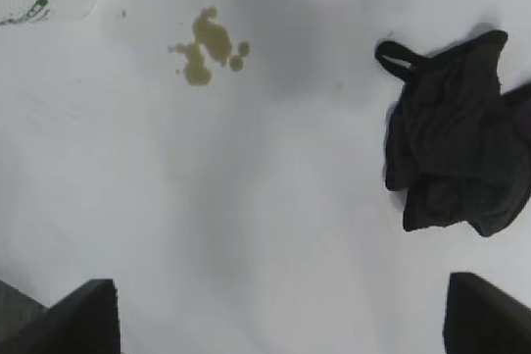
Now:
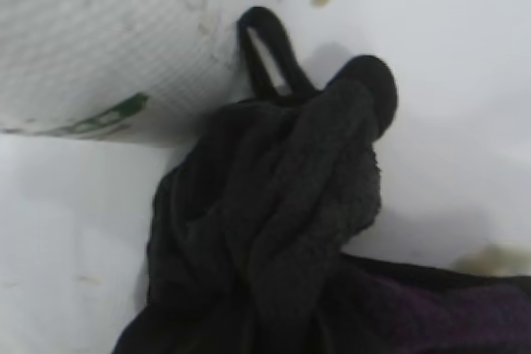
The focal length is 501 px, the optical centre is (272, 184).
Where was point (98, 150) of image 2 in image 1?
[60, 26]
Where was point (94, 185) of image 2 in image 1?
[64, 42]
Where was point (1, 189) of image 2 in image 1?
[33, 57]
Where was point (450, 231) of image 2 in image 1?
[188, 9]
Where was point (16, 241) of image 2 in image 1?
[46, 76]
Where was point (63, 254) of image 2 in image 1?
[64, 75]
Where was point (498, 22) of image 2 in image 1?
out of view
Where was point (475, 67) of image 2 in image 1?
out of view
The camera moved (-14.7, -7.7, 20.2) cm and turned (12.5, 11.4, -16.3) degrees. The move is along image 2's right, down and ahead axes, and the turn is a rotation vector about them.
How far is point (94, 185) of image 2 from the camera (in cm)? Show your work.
Match in image 1: (64, 42)
Lens distortion: small
Corrected for the turn = (64, 42) rotated by (-12.5, -11.4, 16.3) degrees = (-12, 77)
Parallax in y = 77 − 185 = -108 px
Pixels from centre = 77 − 184 = -107 px
Depth = (focal length × move down − pixels from centre × move ahead) / parallax = (501 × (-7.7) − (-107) × 20.2) / (-108) = (-3857.7 − (-2161.4)) / (-108) = -1696.3 / (-108) = 15.7 cm
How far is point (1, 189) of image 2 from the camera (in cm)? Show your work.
Match in image 1: (33, 57)
Lens distortion: small
Corrected for the turn = (33, 57) rotated by (-12.5, -11.4, 16.3) degrees = (-52, 80)
Parallax in y = 80 − 189 = -109 px
Pixels from centre = 80 − 184 = -104 px
Depth = (focal length × move down − pixels from centre × move ahead) / parallax = (501 × (-7.7) − (-104) × 20.2) / (-109) = (-3857.7 − (-2100.8)) / (-109) = -1756.9 / (-109) = 16.1 cm
